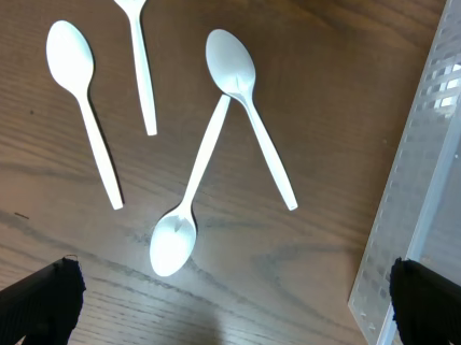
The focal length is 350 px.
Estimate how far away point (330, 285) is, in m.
0.312
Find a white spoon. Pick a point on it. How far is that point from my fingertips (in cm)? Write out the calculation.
Where the fingertips would meet: at (229, 278), depth ≈ 9.5 cm
White spoon: at (69, 53), depth ≈ 29.4 cm
Ahead = object depth - fingertip depth = 29.4 - 9.5 = 19.9 cm
Right of the fingertips ≈ -13.7 cm
Down from the fingertips ≈ -12.0 cm
Total distance = sqrt(ahead^2 + right^2 + down^2) = sqrt(19.9^2 + (-13.7)^2 + (-12.0)^2) = 27.0 cm
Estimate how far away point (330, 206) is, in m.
0.308
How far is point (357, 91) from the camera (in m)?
0.304
